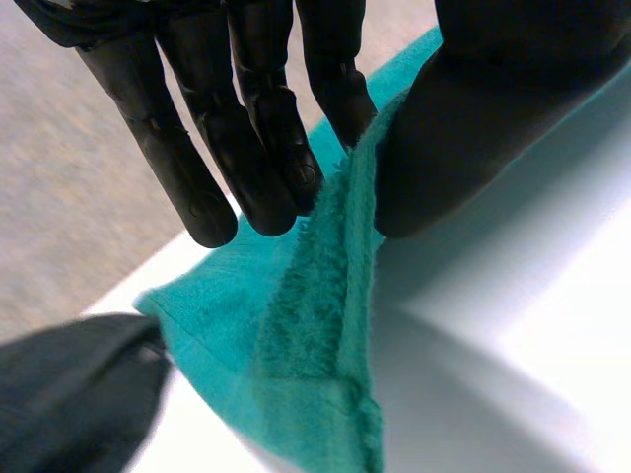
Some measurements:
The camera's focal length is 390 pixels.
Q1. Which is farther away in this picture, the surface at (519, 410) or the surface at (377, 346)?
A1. The surface at (377, 346)

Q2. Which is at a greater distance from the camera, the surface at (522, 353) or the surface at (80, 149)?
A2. The surface at (80, 149)

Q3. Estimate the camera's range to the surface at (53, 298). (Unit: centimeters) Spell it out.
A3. Fifty-seven centimetres

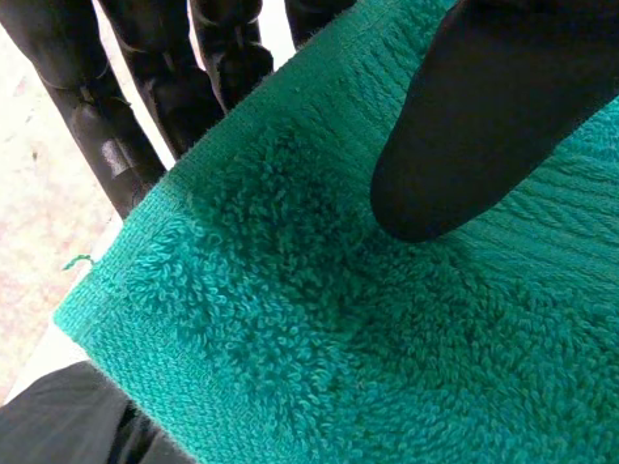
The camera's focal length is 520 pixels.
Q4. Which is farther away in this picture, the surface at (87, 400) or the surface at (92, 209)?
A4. The surface at (92, 209)

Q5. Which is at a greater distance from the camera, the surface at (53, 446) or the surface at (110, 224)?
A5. The surface at (110, 224)

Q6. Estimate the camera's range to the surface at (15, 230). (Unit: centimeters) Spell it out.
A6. Fifty-two centimetres

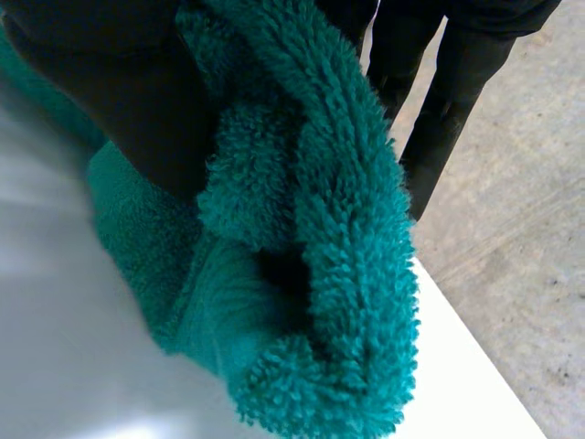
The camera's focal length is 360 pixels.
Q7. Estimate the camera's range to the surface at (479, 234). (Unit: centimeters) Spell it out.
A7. Sixty-three centimetres

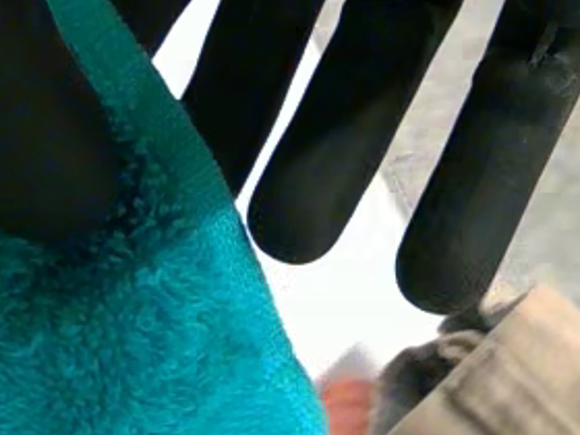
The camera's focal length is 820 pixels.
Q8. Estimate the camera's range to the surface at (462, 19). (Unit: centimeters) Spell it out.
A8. Fifty-six centimetres

